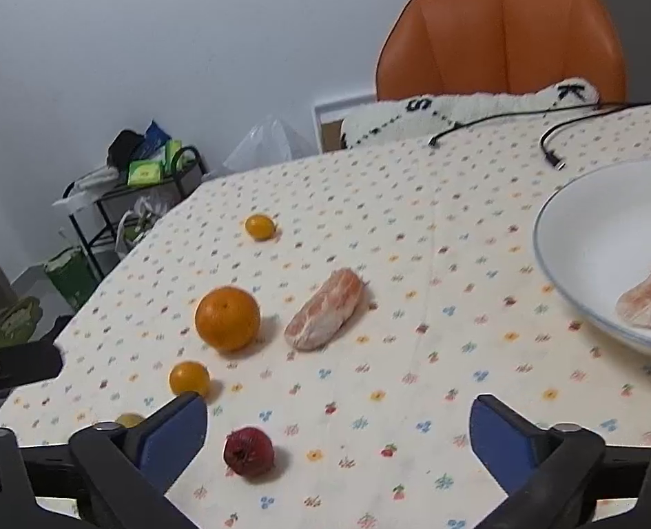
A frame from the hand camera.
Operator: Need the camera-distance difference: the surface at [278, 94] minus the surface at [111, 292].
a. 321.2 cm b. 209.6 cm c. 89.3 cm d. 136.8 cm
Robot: d
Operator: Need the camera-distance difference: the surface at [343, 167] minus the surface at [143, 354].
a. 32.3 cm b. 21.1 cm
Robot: b
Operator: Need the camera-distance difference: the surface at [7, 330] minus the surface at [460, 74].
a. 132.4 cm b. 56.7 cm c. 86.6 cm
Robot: a
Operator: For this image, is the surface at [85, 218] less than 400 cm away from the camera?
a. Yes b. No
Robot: a
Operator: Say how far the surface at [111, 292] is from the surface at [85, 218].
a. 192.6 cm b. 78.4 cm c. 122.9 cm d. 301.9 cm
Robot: a
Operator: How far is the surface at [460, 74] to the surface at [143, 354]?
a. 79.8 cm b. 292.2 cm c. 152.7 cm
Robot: a
